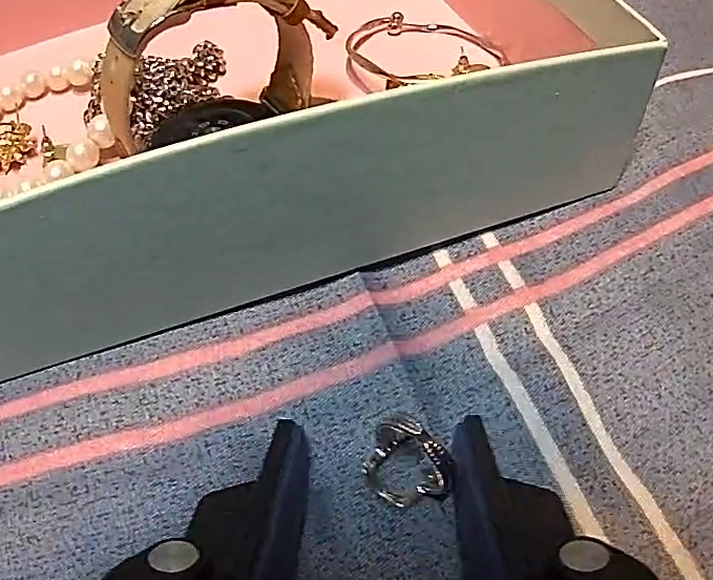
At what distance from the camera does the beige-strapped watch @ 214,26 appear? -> It's roughly 21.7 cm from the lens.
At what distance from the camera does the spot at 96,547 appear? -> The depth is 11.3 cm.
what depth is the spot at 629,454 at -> The spot at 629,454 sits about 12.7 cm away.
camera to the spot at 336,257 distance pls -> 14.6 cm from the camera.
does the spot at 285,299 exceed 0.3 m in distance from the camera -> No
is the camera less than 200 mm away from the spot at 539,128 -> Yes
